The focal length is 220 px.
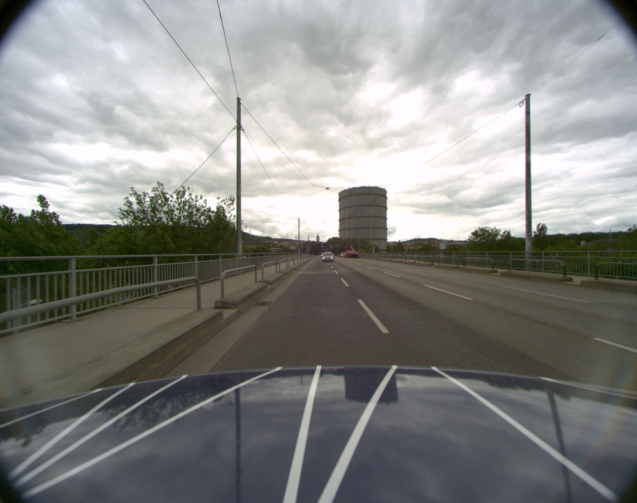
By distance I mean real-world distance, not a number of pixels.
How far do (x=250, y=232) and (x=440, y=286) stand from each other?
46.8ft

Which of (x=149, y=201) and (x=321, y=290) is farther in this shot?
(x=149, y=201)

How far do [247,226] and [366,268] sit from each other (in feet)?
34.5

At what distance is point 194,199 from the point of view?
46.5 feet

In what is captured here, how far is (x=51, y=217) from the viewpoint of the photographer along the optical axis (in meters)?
14.3

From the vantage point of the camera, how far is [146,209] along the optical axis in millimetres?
12214

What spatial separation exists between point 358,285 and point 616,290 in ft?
30.0

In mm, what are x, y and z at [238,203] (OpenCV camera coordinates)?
(-5538, -3436, 15193)

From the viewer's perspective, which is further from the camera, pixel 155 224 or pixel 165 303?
pixel 155 224

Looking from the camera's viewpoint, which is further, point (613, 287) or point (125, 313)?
point (613, 287)

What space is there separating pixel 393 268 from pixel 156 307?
16.7 meters

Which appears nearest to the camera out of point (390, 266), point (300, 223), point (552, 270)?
point (552, 270)

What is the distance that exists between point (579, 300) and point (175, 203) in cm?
1960

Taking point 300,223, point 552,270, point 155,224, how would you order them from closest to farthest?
point 155,224 → point 552,270 → point 300,223

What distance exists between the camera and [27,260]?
1236 centimetres

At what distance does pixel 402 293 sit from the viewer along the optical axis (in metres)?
8.14

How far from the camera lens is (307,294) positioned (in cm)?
896

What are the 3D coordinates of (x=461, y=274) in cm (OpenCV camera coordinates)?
(947, 136, 1492)

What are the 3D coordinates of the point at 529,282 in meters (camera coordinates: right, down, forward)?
(10.30, 1.40, 11.00)

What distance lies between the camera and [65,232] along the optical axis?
14793mm

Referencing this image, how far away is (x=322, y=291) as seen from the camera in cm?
898

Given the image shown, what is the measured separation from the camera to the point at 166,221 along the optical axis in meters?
12.9

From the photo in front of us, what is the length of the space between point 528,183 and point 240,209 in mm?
19540
